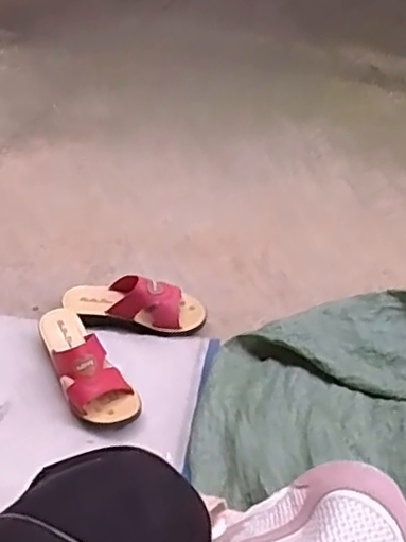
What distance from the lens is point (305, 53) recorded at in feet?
5.64

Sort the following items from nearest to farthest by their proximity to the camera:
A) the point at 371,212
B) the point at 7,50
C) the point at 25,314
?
the point at 25,314 → the point at 371,212 → the point at 7,50

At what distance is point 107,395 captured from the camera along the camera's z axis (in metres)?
0.91

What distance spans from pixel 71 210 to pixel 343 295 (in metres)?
0.57

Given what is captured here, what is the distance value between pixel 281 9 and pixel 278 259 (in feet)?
3.58

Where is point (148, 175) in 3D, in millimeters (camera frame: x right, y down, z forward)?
(-111, -196, 1317)

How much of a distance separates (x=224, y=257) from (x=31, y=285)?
1.129 feet

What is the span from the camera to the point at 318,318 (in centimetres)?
104.5

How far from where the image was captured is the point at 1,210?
1.31 metres

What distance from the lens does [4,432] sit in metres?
0.93

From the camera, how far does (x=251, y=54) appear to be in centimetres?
169.6

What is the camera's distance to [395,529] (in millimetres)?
360

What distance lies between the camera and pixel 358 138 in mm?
1455

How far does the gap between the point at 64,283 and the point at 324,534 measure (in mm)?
842

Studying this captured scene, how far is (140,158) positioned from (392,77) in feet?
2.33

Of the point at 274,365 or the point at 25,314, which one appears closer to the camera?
the point at 274,365

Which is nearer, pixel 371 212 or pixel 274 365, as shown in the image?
pixel 274 365

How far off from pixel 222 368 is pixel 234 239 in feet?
0.97

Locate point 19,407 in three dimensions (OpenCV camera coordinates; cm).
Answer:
(-27.0, 20.1, 94.9)

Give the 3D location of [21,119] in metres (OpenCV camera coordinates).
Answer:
(-0.448, -0.375, 1.555)

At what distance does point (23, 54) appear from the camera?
180.6 cm

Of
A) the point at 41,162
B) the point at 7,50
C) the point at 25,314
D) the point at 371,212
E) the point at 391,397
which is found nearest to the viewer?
the point at 391,397

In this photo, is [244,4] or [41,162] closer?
[41,162]
